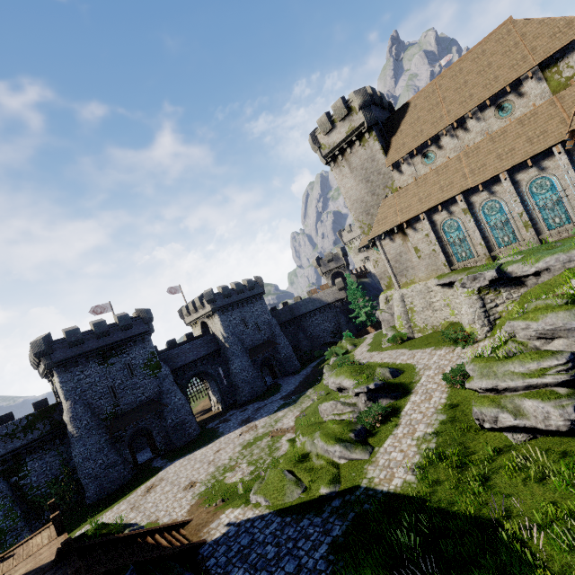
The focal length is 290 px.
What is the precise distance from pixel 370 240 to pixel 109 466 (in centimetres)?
3489

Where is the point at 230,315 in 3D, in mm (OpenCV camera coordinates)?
(-8923, 4427, 44969)

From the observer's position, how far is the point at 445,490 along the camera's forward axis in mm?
9969

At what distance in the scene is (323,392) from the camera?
2836 centimetres

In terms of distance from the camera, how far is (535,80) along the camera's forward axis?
2083 cm

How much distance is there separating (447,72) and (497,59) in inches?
172

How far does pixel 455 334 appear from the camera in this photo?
64.4ft

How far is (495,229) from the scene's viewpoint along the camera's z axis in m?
22.2

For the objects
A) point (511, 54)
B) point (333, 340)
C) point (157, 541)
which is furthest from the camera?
point (333, 340)

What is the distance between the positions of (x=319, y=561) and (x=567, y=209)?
81.5 ft

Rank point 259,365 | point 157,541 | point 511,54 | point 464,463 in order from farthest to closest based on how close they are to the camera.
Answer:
point 259,365 > point 511,54 > point 157,541 > point 464,463

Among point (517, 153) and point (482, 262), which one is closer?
point (517, 153)

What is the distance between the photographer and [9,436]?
1096 inches

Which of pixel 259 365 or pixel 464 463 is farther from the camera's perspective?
pixel 259 365

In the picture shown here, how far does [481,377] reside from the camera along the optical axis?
11.6 meters

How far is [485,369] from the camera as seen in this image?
38.2ft

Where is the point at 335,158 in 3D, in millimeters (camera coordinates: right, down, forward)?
(5486, -14714, 32812)

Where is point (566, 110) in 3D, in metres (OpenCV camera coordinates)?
(18.13, -11.53, 18.69)

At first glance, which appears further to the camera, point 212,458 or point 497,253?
point 212,458

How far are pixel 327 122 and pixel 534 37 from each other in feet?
56.1

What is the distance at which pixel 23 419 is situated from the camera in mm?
28812

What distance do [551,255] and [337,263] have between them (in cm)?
4022

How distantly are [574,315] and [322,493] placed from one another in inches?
467
